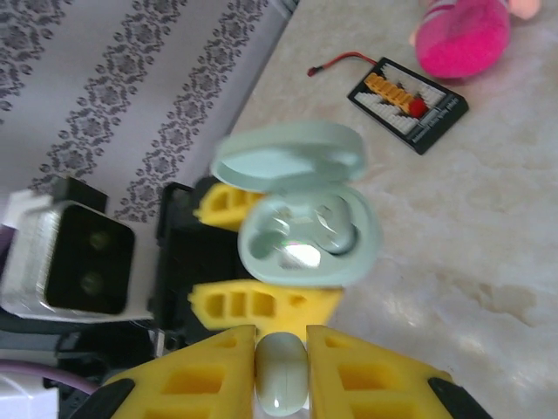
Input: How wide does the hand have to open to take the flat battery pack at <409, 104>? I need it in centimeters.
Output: approx. 6.7 cm
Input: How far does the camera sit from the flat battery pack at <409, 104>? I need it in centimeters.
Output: approx. 37.6 cm
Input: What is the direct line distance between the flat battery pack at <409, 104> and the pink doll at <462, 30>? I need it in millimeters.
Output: approx. 83 mm
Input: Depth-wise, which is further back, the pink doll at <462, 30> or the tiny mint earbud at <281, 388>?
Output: the pink doll
